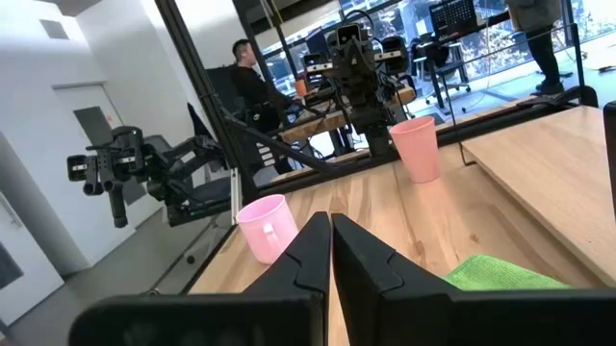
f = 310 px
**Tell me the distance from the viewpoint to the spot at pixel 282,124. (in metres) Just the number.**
2.240

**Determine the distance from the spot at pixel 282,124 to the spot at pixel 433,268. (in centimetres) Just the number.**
195.7

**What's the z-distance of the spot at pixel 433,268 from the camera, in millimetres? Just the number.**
364

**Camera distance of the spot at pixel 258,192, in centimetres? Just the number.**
84.9

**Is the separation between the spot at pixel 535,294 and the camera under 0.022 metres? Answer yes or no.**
No

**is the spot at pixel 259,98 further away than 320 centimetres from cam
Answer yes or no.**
No

